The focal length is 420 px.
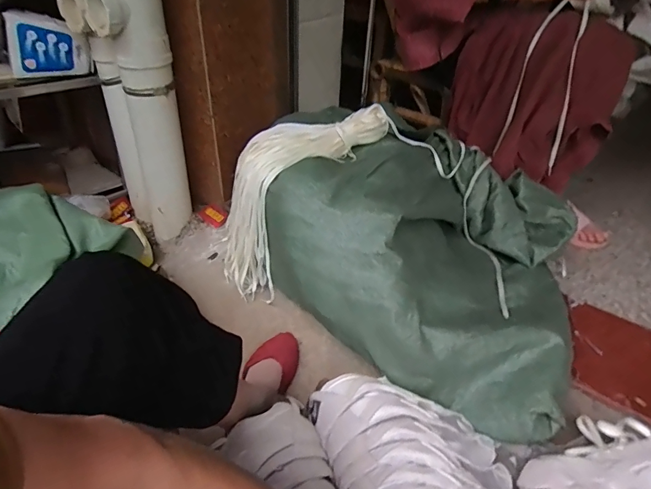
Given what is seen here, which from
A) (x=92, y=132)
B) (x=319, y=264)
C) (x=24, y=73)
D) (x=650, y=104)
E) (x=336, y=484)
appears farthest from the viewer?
(x=650, y=104)

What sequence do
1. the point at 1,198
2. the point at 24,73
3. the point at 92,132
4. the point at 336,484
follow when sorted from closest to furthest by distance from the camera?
the point at 336,484 → the point at 1,198 → the point at 24,73 → the point at 92,132

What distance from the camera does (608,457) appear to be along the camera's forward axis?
0.56 m

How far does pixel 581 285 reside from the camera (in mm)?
916

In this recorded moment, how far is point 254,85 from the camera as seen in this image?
1.02 meters

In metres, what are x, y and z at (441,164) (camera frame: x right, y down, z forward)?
(0.250, -0.174, 0.924)

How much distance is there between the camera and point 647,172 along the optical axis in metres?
1.26

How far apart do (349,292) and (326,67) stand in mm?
902

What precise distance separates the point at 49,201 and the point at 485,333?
83.8cm

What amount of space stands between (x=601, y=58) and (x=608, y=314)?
0.52 meters

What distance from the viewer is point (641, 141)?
1.37 meters

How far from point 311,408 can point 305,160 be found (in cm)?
40.7

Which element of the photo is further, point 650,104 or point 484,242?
point 650,104

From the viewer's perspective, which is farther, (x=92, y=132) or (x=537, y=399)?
(x=92, y=132)

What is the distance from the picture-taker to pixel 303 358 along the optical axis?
806 millimetres

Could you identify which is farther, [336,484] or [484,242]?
[484,242]

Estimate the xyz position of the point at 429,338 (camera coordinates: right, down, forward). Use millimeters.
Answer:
(158, 142, 662)

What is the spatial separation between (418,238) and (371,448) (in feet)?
1.11

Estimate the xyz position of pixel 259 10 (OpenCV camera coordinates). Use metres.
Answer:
(-0.162, -0.572, 1.012)

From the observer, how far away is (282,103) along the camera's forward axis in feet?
3.47

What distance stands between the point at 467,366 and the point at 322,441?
252mm

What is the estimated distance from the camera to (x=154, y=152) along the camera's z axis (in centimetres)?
96.2

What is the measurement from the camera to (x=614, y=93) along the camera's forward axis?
36.01 inches
